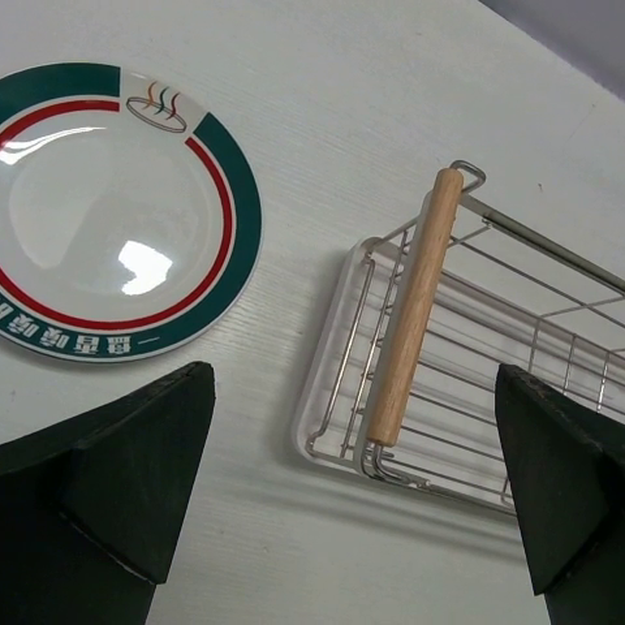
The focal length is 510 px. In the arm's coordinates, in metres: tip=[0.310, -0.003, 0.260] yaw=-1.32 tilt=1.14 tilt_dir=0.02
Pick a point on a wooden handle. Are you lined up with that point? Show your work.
Wooden handle: pixel (408, 324)
Going straight down, the gripper lands at: (210, 400)
Error right in the image: about 0.060 m
Error up in the image: about 0.031 m
Image right, in the arm's axes = (cos(yaw), sin(yaw)) = (cos(-1.32), sin(-1.32)) = (0.248, -0.969)
Image up, in the arm's axes = (-sin(yaw), cos(yaw)) = (0.969, 0.248)
Move = error right * image right + error up * image up = 0.060 * (0.248, -0.969) + 0.031 * (0.969, 0.248) = (0.045, -0.050) m
Goal = tip + move = (0.310, -0.003) + (0.045, -0.050) = (0.355, -0.053) m
Distance to move = sqrt(0.045^2 + (-0.050)^2) = 0.067 m
Lined up (within 0.02 m)? 0.067 >= 0.02, so no
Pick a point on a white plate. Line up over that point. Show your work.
White plate: pixel (115, 208)
Going straight down, the gripper lands at: (210, 400)
Error right in the image: about -0.074 m
Error up in the image: about 0.127 m
Image right, in the arm's axes = (cos(yaw), sin(yaw)) = (cos(-1.32), sin(-1.32)) = (0.248, -0.969)
Image up, in the arm's axes = (-sin(yaw), cos(yaw)) = (0.969, 0.248)
Move = error right * image right + error up * image up = -0.074 * (0.248, -0.969) + 0.127 * (0.969, 0.248) = (0.105, 0.103) m
Goal = tip + move = (0.310, -0.003) + (0.105, 0.103) = (0.415, 0.100) m
Distance to move = sqrt(0.105^2 + 0.103^2) = 0.147 m
Lined up to begin with (within 0.02 m)? 0.147 >= 0.02, so no
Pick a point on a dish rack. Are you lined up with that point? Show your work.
Dish rack: pixel (462, 292)
Going straight down, the gripper lands at: (210, 400)
Error right in the image: about 0.214 m
Error up in the image: about 0.101 m
Image right, in the arm's axes = (cos(yaw), sin(yaw)) = (cos(-1.32), sin(-1.32)) = (0.248, -0.969)
Image up, in the arm's axes = (-sin(yaw), cos(yaw)) = (0.969, 0.248)
Move = error right * image right + error up * image up = 0.214 * (0.248, -0.969) + 0.101 * (0.969, 0.248) = (0.151, -0.182) m
Goal = tip + move = (0.310, -0.003) + (0.151, -0.182) = (0.461, -0.185) m
Distance to move = sqrt(0.151^2 + (-0.182)^2) = 0.236 m
Lined up (within 0.02 m)? 0.236 >= 0.02, so no
